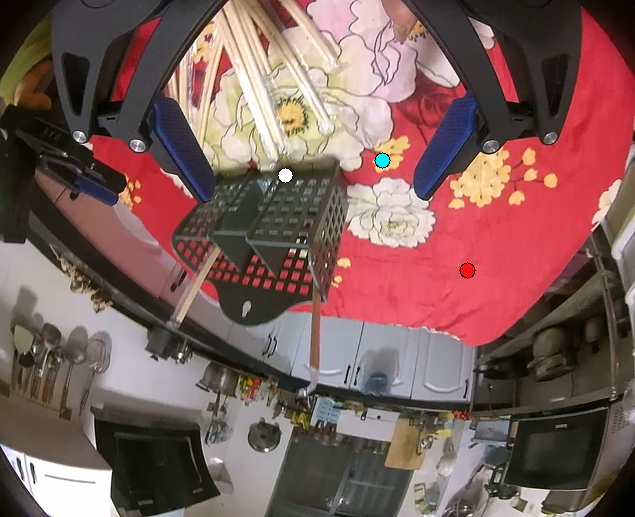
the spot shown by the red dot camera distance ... 305 mm.
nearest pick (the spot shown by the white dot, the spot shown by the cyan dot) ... The spot shown by the cyan dot.
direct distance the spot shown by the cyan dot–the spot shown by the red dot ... 208 mm.
